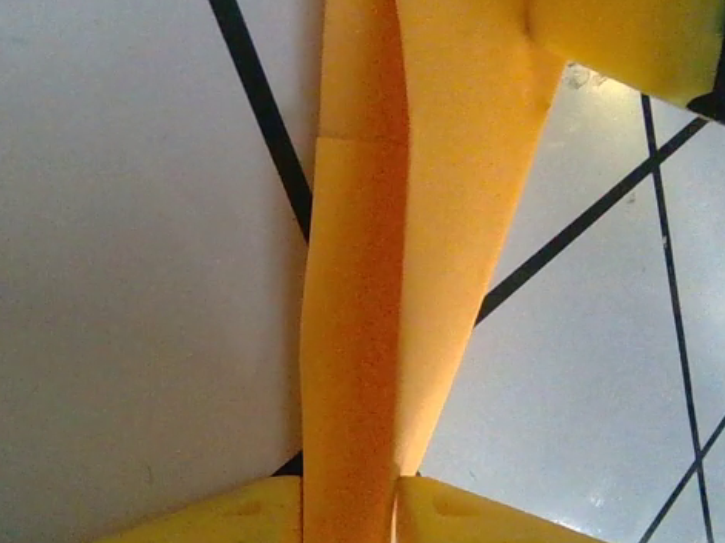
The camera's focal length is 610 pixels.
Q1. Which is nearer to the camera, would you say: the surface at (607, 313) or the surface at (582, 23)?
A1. The surface at (582, 23)

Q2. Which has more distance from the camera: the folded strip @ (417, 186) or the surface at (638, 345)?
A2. The surface at (638, 345)

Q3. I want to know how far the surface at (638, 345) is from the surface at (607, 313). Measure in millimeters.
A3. Roughly 20 mm

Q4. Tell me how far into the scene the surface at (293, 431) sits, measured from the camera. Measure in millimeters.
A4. Roughly 92 mm

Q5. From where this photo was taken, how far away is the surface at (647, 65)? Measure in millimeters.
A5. Roughly 81 mm

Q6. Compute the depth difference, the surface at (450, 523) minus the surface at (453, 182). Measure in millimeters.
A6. Roughly -24 mm

